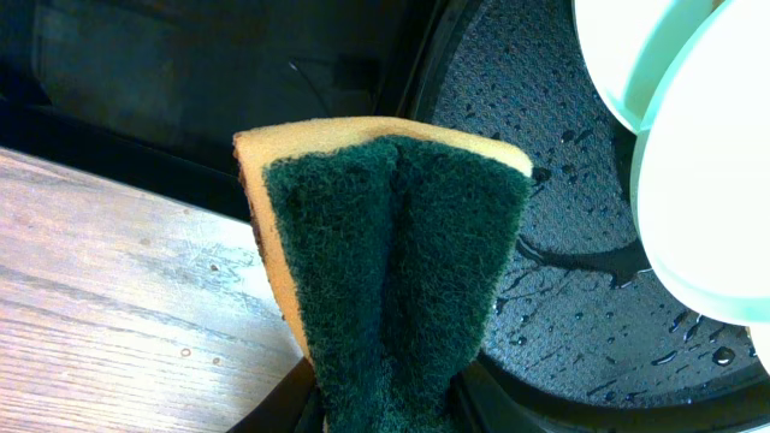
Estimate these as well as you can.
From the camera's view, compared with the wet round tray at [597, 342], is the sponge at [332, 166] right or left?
left

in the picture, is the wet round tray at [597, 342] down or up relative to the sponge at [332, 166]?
down

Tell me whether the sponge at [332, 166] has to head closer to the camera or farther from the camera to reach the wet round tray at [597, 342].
farther

